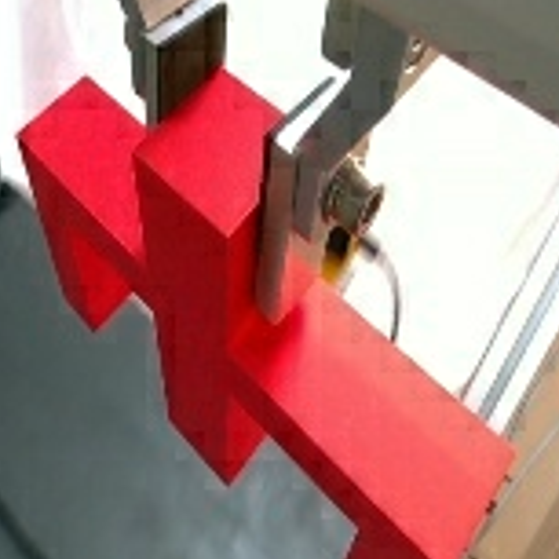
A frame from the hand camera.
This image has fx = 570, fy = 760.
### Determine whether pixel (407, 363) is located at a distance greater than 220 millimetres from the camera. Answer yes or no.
No.

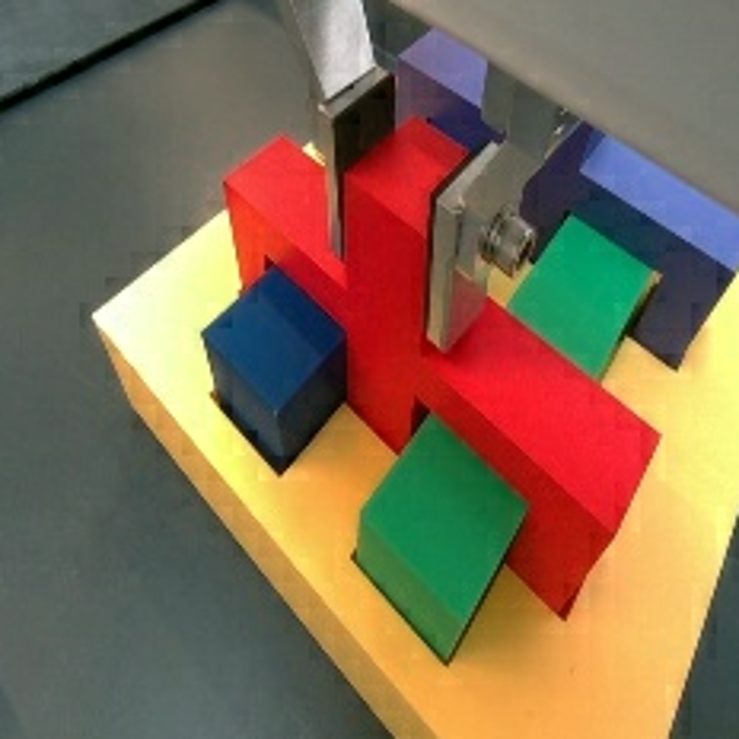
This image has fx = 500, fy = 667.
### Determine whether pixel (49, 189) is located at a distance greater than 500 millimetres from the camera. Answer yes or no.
No.

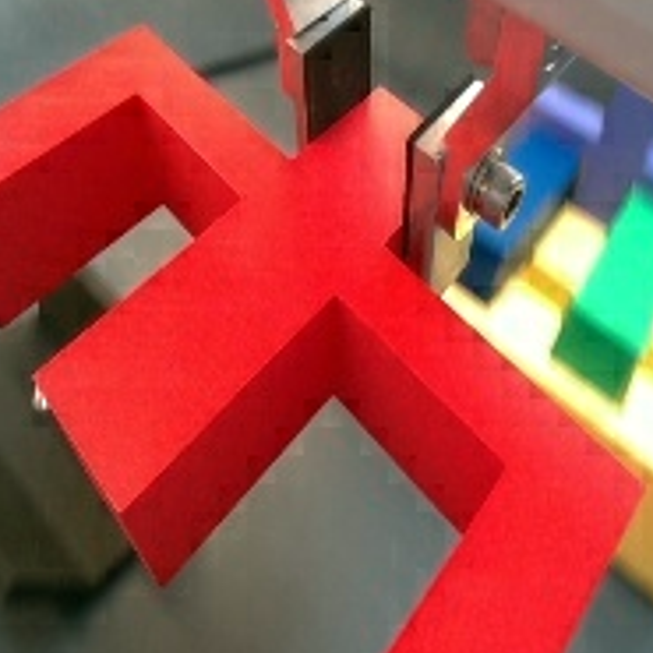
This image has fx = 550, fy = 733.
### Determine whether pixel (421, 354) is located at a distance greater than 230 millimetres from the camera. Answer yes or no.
No.

